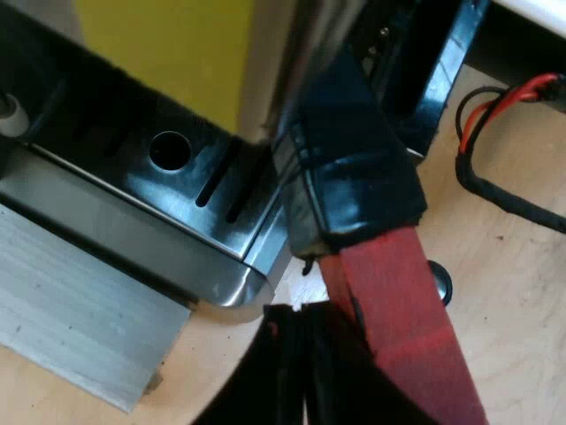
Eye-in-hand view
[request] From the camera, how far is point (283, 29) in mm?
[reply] 60
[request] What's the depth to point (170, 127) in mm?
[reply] 249
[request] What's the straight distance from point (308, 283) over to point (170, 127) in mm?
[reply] 117
